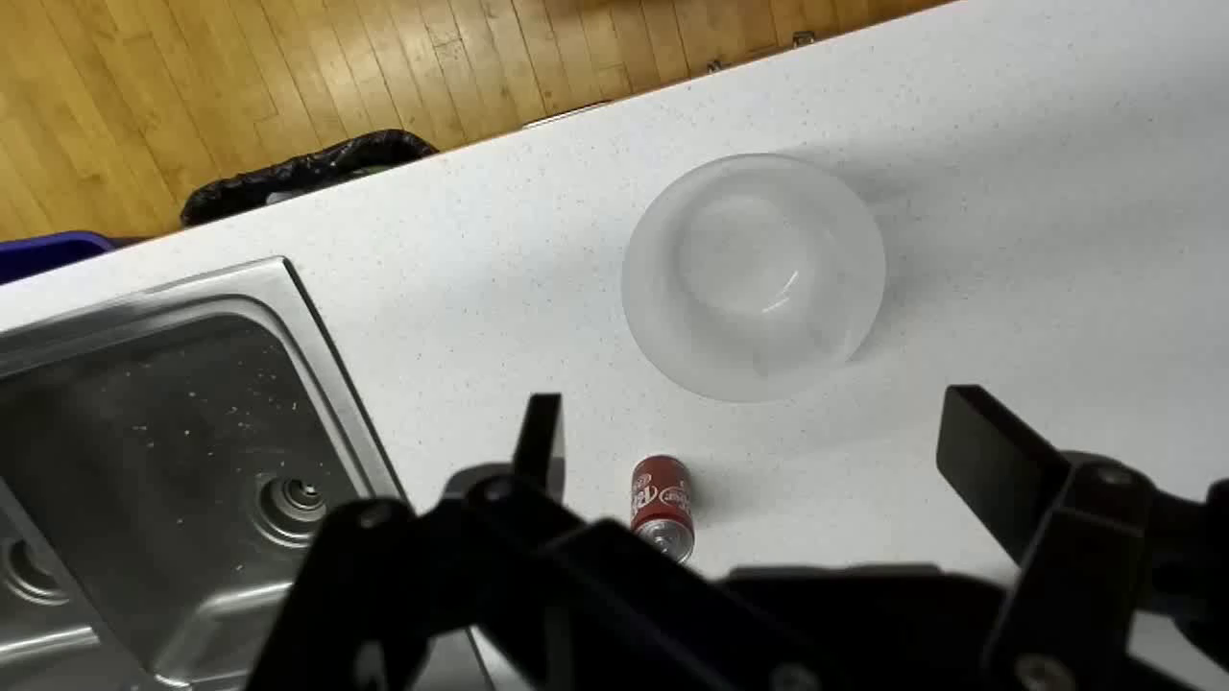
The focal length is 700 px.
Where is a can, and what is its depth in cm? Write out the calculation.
Pixel: (662, 489)
Endpoints: (631, 508), (690, 508)
Size in the image = 690 − 631 = 59 px
Real size ≈ 5.3 cm
Depth = focal length × real size / size in the image = 700 × 5.3 / 59 = 62.9 cm
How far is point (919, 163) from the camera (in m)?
0.579
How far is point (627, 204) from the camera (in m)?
0.600
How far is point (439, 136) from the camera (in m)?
1.417
